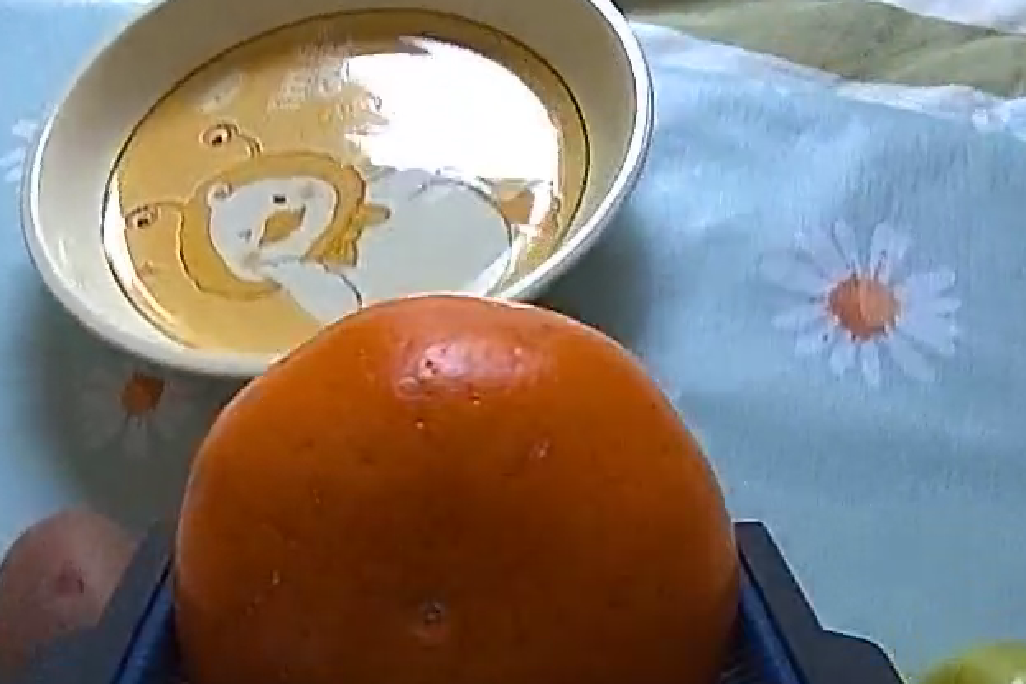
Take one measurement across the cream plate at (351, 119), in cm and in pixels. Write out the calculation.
True size: about 19.9 cm
Edges: (24, 226), (641, 54)
Apparent size = sqrt((641 - 24)^2 + (226 - 54)^2) = 641 px
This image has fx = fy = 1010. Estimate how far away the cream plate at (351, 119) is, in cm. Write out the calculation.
Distance from the camera = focal length * true size / apparent size = 1010 * 19.9 / 641 = 31.4 cm
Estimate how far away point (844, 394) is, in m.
0.267
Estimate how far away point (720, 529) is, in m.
0.097
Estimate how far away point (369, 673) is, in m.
0.083
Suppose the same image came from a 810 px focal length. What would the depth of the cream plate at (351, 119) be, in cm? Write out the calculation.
Distance from the camera = focal length * true size / apparent size = 810 * 19.9 / 641 = 25.1 cm
